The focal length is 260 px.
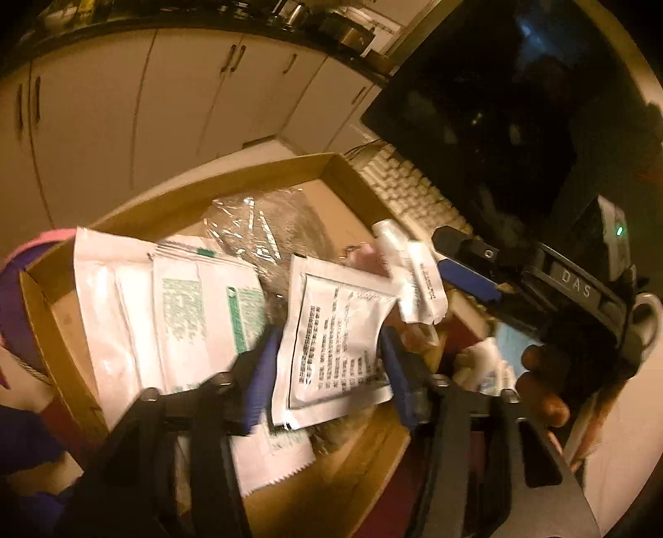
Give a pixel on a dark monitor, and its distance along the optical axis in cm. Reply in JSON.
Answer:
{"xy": [497, 104], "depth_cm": 22.9}

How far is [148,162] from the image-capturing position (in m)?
0.742

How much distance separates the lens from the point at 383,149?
33.3 centimetres

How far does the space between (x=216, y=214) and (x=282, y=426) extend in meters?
0.125

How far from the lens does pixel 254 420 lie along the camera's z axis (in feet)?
0.234

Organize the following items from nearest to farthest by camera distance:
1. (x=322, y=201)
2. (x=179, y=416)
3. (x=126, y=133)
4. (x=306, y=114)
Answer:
(x=179, y=416) < (x=322, y=201) < (x=126, y=133) < (x=306, y=114)

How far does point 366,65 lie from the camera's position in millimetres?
1181

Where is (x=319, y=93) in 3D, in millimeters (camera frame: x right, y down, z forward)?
(-41, -1056, 1243)

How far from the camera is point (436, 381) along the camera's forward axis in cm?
7.8

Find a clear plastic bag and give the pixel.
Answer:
[253, 224]

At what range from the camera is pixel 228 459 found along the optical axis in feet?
0.162

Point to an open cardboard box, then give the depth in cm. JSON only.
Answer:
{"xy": [249, 181], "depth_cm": 18.5}

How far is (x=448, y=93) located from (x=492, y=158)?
11.0 centimetres

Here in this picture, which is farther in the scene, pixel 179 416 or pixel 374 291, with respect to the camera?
pixel 374 291

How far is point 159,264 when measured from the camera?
3.62 inches

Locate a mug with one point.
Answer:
(646, 318)

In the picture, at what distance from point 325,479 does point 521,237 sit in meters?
0.425

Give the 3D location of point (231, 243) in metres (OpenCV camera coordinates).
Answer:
(-0.055, -0.018, 0.141)

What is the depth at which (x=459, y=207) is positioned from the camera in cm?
35.4

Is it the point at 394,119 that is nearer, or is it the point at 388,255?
the point at 388,255
